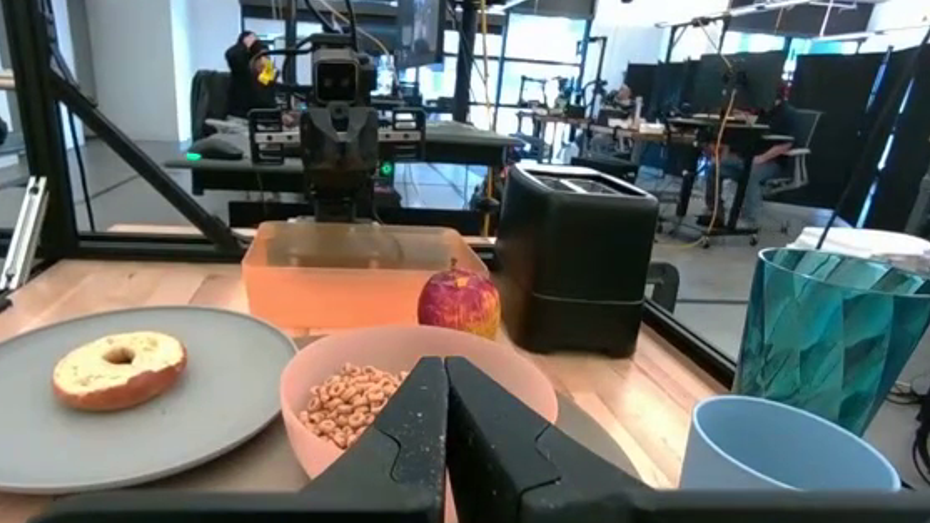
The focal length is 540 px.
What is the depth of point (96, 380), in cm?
40.1
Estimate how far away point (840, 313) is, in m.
0.297
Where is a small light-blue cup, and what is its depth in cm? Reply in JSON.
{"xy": [762, 446], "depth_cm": 28.0}
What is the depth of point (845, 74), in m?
3.930
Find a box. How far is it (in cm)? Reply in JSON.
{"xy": [336, 274], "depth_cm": 54.4}
